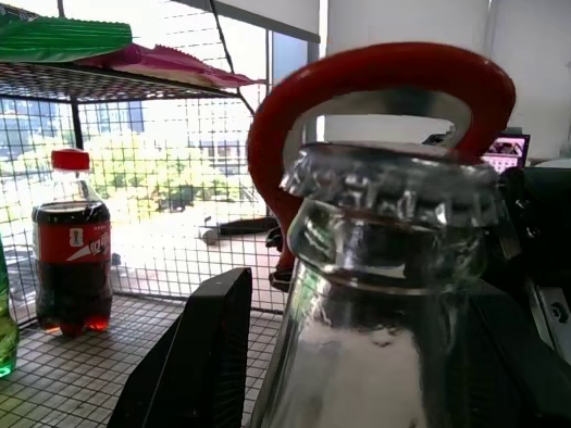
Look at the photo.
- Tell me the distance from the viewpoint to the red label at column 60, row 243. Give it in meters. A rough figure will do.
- From where the picture was taken, the red label at column 60, row 243 is about 0.34 m away.
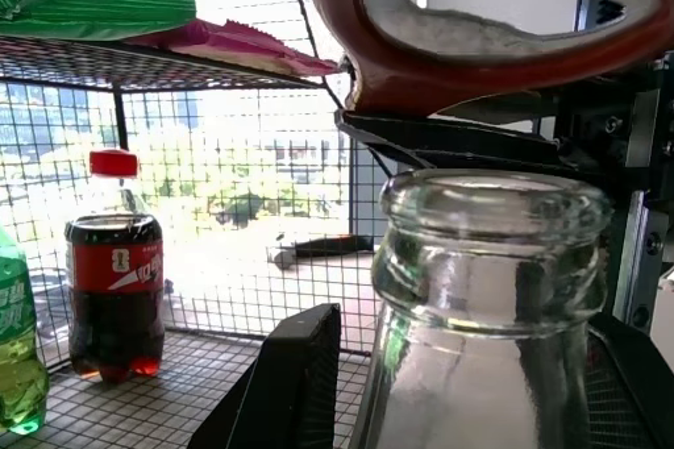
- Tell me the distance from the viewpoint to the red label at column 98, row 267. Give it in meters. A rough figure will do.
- From where the picture was taken, the red label at column 98, row 267 is about 0.33 m away.
